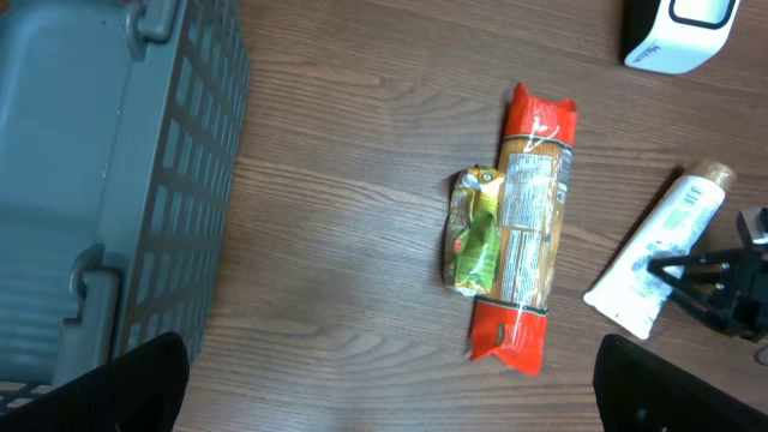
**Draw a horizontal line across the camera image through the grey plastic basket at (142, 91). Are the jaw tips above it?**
no

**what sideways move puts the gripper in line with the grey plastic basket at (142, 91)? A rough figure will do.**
5 inches left

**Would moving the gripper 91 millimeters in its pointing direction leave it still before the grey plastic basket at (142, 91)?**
yes

